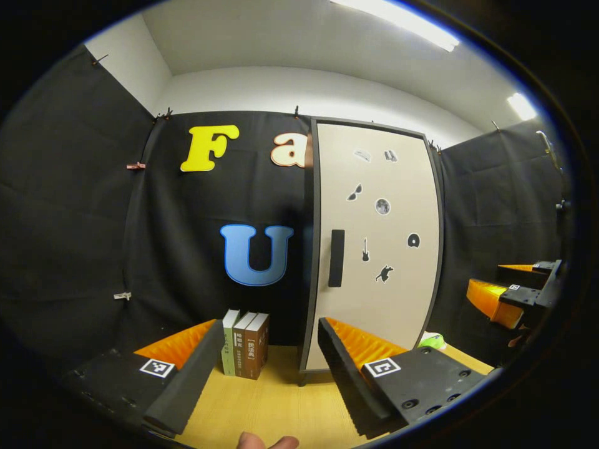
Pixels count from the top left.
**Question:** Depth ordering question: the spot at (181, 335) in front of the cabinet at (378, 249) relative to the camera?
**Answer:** yes

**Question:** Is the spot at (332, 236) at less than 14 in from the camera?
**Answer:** no

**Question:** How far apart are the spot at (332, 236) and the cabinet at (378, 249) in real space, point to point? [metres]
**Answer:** 0.130 m

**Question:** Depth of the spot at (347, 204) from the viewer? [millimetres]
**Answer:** 484 mm

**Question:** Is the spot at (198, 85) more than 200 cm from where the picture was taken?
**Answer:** no

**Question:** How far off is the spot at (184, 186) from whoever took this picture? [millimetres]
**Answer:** 826 mm

